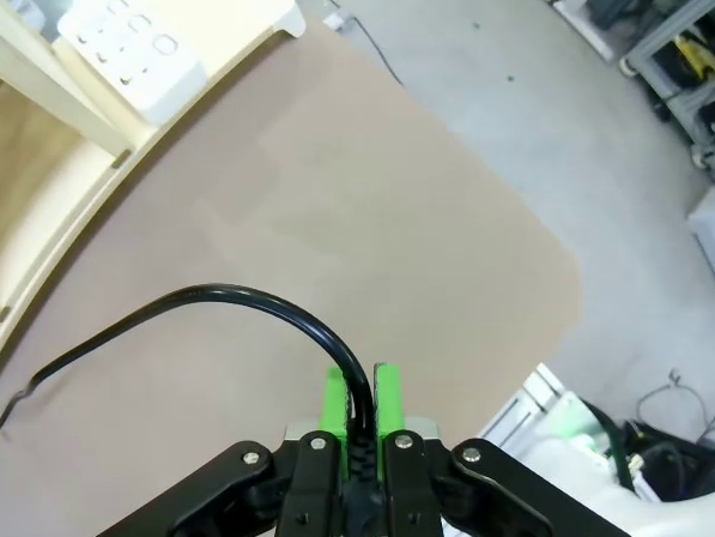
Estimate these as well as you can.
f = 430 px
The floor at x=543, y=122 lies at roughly 138.8 centimetres from the camera.
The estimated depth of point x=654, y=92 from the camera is 143.8 centimetres.
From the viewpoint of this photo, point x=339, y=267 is 40.0 centimetres away.
